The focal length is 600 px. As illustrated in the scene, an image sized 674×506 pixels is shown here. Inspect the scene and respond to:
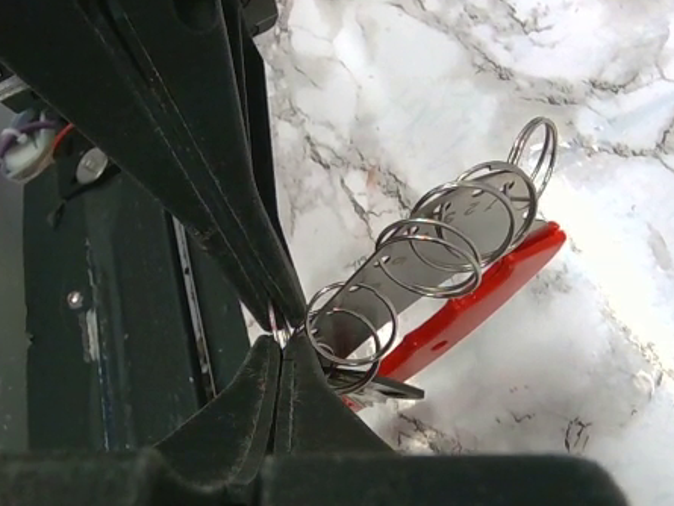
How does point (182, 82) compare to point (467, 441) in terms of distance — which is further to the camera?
point (467, 441)

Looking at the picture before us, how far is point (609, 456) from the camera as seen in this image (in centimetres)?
21.2

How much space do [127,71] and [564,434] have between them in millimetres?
195

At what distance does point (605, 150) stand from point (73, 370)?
0.310 meters

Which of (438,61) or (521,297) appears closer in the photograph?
(521,297)

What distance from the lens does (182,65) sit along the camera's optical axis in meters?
0.112

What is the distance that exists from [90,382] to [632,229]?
29.3 centimetres

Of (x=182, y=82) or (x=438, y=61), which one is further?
(x=438, y=61)

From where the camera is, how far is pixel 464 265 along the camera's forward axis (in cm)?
13.8

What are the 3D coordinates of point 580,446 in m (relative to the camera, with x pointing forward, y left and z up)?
(0.218, -0.089, -0.070)

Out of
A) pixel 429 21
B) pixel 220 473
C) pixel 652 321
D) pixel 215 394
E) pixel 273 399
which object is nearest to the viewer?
pixel 220 473

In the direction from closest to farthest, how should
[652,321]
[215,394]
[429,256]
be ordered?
1. [429,256]
2. [652,321]
3. [215,394]

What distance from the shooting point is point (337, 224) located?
307 millimetres

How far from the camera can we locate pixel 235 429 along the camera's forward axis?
86 mm

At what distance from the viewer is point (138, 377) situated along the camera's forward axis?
12.92 inches

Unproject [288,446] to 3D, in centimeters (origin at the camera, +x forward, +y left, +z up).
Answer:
(8.0, 0.7, -2.6)

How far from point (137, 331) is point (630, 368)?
0.256 metres

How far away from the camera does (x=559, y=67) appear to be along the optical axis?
0.933 ft

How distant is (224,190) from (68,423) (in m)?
0.271

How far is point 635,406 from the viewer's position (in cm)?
21.5

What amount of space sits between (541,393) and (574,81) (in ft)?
0.471

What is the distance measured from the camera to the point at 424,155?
29.9 cm

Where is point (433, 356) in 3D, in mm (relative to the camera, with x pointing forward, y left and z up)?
(217, -35, -38)
